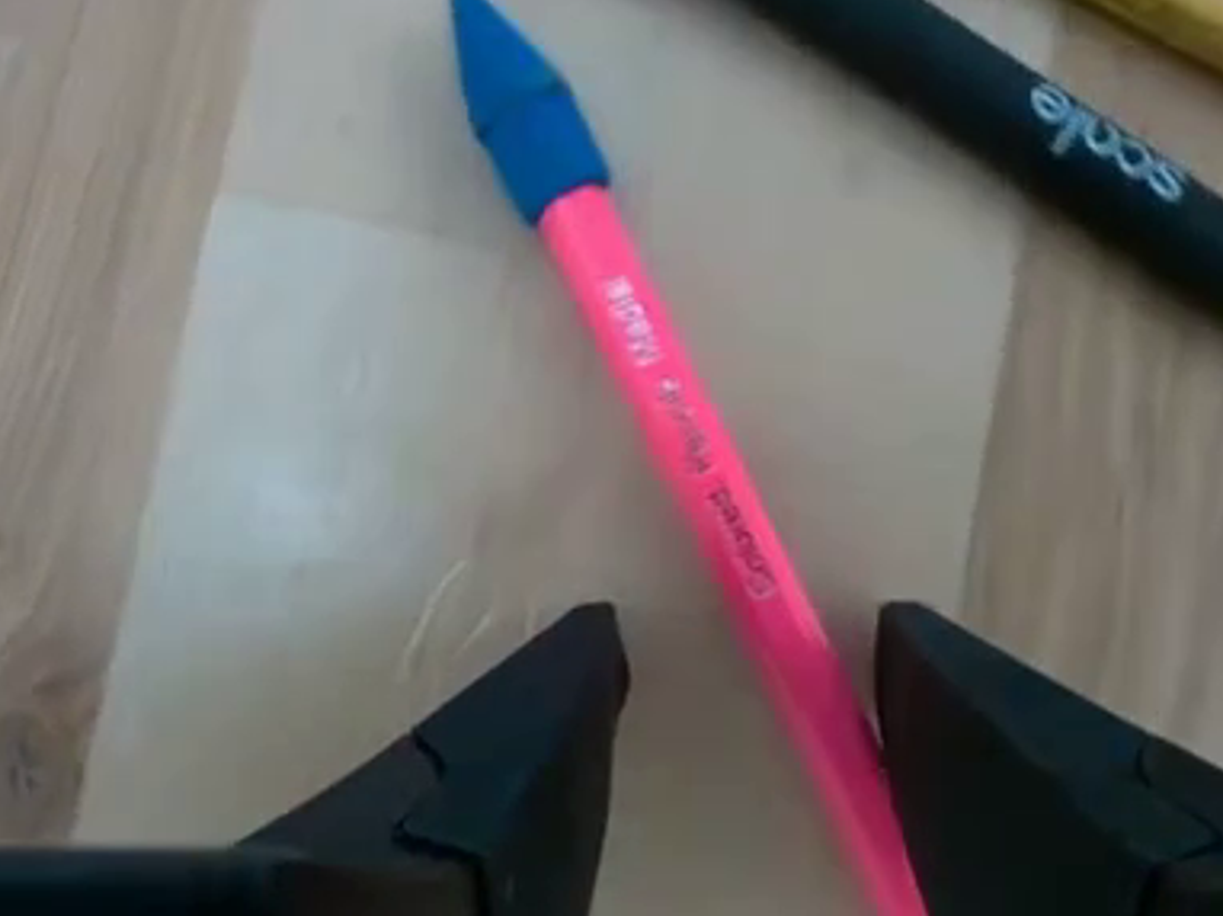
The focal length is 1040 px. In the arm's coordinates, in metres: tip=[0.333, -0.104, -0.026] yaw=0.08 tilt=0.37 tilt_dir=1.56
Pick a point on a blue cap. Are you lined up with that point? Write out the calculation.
Blue cap: pixel (533, 123)
Going straight down, the gripper lands at: (750, 660)
Gap right in the image ≈ -0.021 m
Gap up in the image ≈ 0.050 m
Image right, in the arm's axes = (cos(yaw), sin(yaw)) = (cos(0.08), sin(0.08)) = (0.997, 0.080)
Image up, in the arm's axes = (-sin(yaw), cos(yaw)) = (-0.080, 0.997)
Move = gap right · image right + gap up · image up = -0.021 · (0.997, 0.080) + 0.050 · (-0.080, 0.997) = (-0.025, 0.048) m
Target = tip + move = (0.333, -0.104) + (-0.025, 0.048) = (0.308, -0.056) m
Length of the move = √((-0.025)² + 0.048²) = 0.054 m
Lined up (within 0.02 m)? 0.054 ≥ 0.02, so no
